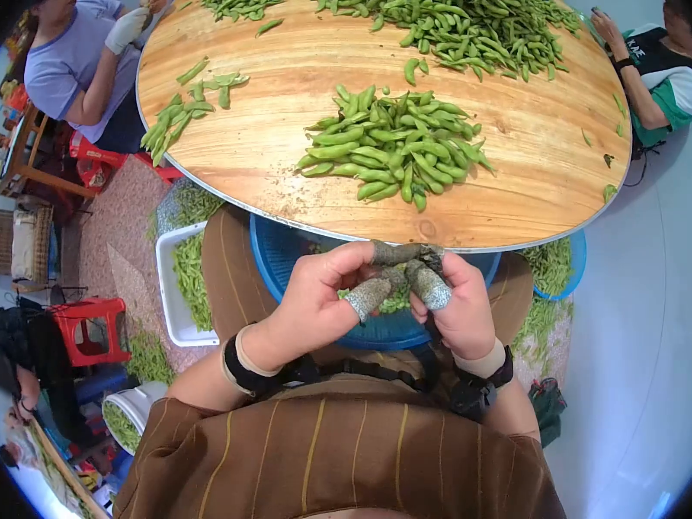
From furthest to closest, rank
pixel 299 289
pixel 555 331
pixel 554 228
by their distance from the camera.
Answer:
pixel 555 331 > pixel 554 228 > pixel 299 289

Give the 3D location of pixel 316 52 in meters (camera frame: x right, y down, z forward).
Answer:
(-0.041, -0.281, 0.280)

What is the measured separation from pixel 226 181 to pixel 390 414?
0.293m

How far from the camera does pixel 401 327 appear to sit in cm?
41.7

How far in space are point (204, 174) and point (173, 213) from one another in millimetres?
1015

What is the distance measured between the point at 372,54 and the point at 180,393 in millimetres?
495

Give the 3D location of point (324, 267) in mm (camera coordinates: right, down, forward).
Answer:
(-17, 6, 205)

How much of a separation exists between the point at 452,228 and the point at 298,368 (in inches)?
8.86

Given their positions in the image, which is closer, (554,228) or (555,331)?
(554,228)

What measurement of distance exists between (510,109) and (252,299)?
0.472m

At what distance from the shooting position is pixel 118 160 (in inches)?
41.85

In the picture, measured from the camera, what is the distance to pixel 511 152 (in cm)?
26.7

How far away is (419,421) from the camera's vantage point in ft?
0.633

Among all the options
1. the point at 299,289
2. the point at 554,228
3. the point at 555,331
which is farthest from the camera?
the point at 555,331

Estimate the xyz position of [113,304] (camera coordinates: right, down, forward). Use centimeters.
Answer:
(-126.7, 25.2, 101.8)

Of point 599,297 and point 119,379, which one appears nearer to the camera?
point 599,297

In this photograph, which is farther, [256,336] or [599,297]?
[599,297]

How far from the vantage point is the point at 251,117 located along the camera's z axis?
0.279 meters

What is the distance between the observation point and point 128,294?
41.35 inches

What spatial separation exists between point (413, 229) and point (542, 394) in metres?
1.341

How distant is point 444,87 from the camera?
0.892 ft

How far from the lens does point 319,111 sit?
0.277 m

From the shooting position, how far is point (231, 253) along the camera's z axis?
397mm
